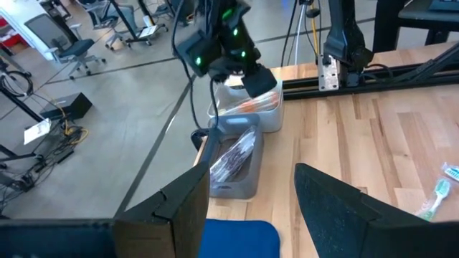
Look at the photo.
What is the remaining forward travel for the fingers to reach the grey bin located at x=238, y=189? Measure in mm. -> 312 mm
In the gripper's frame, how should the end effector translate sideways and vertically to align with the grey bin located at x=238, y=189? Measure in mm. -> right by 3 mm, down by 221 mm
